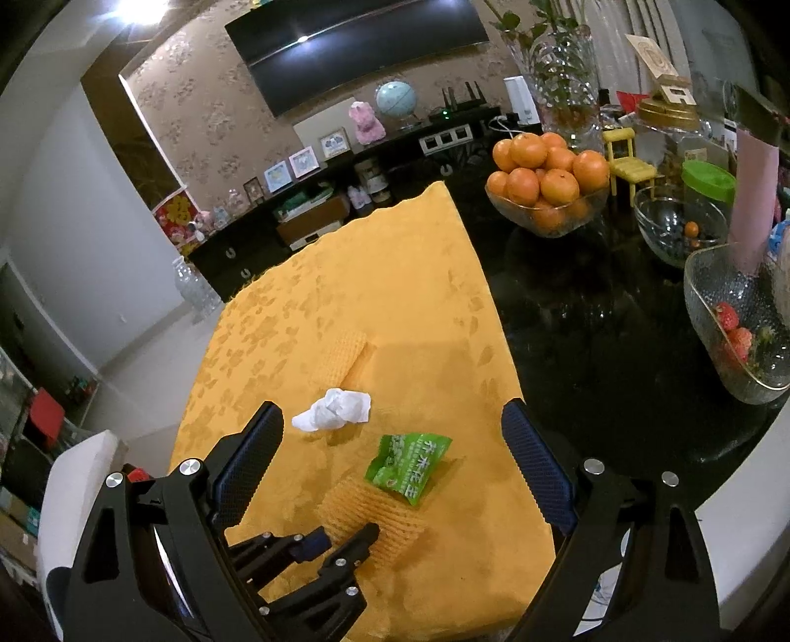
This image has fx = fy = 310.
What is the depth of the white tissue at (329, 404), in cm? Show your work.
Real size: about 4.0 cm
Opposite edges: (328, 389), (333, 429)
Size in the image = sqrt((333 - 328)^2 + (429 - 389)^2) = 40 px
Depth = focal length * real size / size in the image = 310 * 4.0 / 40 = 31.0 cm
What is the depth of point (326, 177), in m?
1.230
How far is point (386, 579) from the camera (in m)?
0.168
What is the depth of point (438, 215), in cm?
52.2
